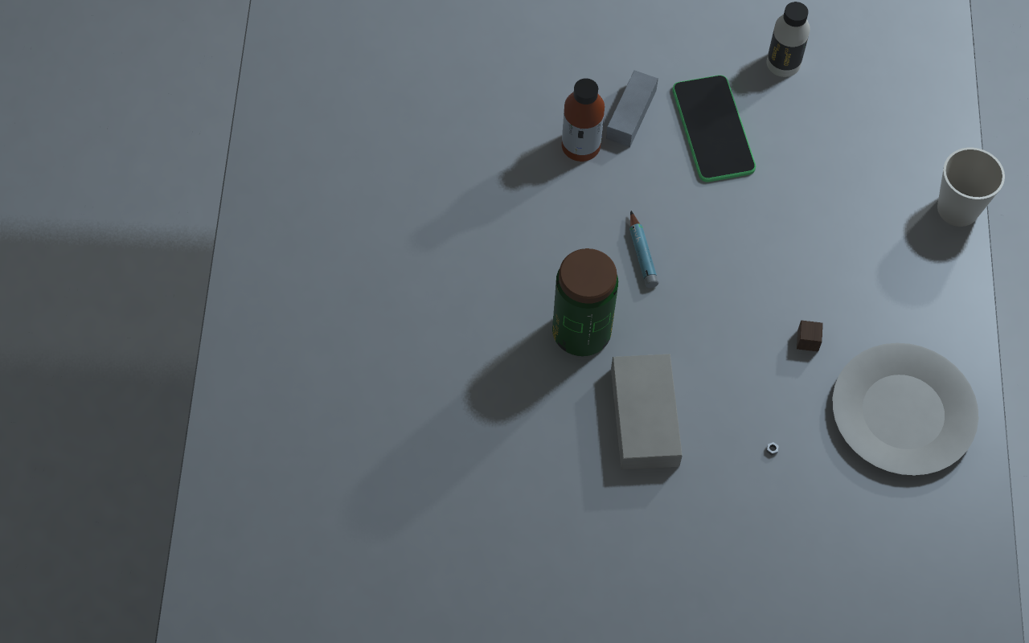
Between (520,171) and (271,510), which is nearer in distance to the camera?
(271,510)

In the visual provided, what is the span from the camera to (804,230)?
2.281 metres

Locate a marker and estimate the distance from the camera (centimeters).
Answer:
[643, 252], 224.3 centimeters

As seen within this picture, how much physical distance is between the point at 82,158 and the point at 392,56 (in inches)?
42.91

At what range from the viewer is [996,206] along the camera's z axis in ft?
10.740

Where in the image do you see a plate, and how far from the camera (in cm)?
[905,408], 216.3 cm

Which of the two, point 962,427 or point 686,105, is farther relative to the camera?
point 686,105

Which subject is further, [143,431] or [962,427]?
[143,431]

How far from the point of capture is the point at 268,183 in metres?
2.300

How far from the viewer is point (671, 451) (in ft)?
6.888

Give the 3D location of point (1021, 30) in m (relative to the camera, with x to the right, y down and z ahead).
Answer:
(0.968, -0.555, 3.459)

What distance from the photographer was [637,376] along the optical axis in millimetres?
2144

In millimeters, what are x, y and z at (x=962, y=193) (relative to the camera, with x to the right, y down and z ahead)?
(571, -163, 2306)

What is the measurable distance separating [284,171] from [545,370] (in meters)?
0.434

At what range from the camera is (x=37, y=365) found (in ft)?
10.143

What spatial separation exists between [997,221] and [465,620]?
1.618 meters

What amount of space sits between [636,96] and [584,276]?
1.192ft

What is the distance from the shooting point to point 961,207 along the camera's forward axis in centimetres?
223.8

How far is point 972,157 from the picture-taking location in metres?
2.253
